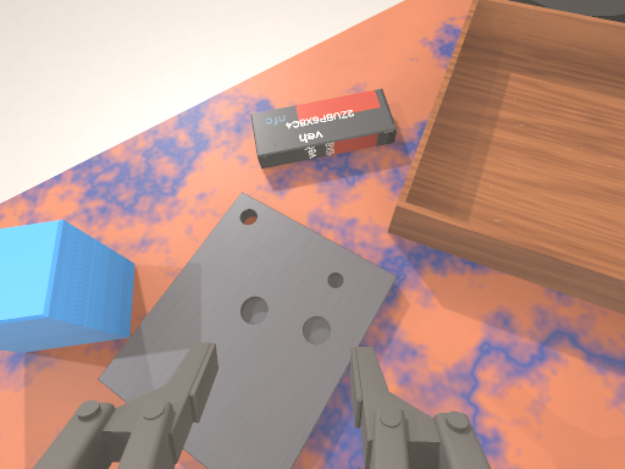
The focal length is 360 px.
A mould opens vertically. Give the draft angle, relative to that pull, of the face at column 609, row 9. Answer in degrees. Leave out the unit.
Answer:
89
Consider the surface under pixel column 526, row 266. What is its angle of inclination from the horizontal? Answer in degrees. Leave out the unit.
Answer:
90
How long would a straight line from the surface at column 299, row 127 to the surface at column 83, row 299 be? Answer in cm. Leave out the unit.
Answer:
14
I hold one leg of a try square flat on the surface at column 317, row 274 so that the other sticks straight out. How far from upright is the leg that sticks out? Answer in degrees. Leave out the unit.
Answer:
0
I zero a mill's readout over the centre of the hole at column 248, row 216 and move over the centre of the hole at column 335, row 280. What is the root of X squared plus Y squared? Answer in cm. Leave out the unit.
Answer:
6
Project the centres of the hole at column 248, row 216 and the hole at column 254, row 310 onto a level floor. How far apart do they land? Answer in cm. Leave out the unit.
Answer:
5
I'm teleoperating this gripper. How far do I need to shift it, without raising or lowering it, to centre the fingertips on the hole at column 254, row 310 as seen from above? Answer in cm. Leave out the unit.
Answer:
4
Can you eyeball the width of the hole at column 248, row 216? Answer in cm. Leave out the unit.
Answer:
1
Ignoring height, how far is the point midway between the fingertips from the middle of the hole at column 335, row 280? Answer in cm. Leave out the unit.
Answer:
4
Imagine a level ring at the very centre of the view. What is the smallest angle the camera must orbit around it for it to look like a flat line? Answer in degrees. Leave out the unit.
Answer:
67
